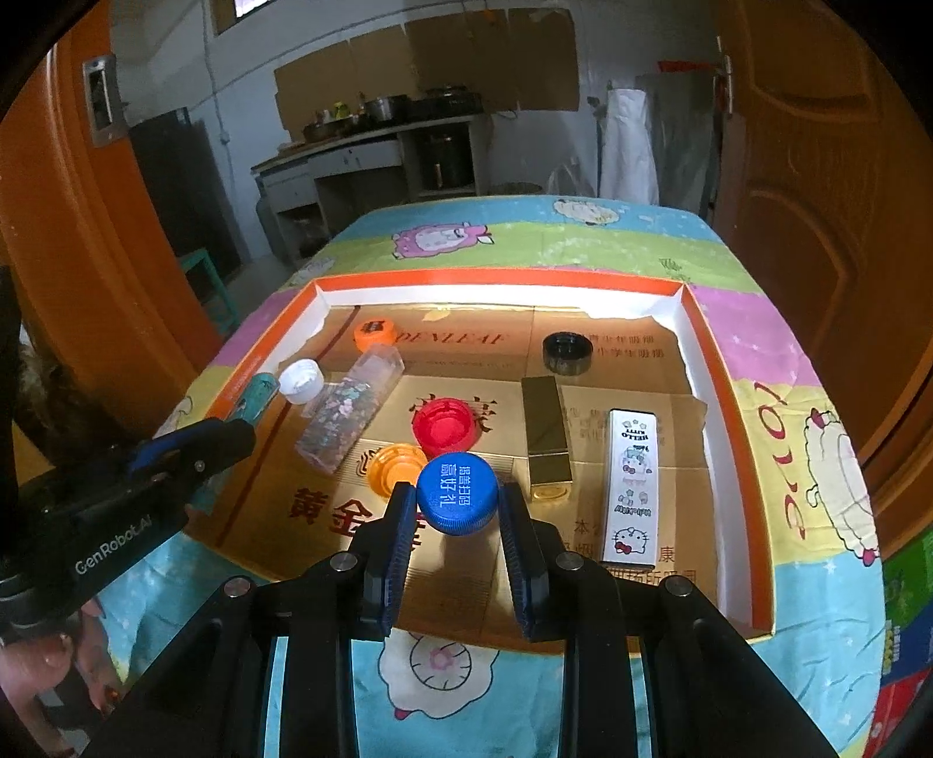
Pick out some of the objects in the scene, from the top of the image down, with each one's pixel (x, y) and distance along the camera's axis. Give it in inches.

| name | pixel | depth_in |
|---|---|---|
| metal cooking pot | [383, 109] | 49.4 |
| orange bottle cap | [369, 333] | 9.6 |
| black bottle cap | [565, 353] | 7.9 |
| white bottle cap | [302, 381] | 8.5 |
| clear plastic bottle | [340, 416] | 7.2 |
| red bottle cap | [444, 425] | 7.3 |
| orange bottle cap | [393, 463] | 6.8 |
| shallow cardboard box | [291, 516] | 6.7 |
| white Hello Kitty box | [631, 533] | 5.1 |
| shallow cardboard box | [735, 552] | 4.5 |

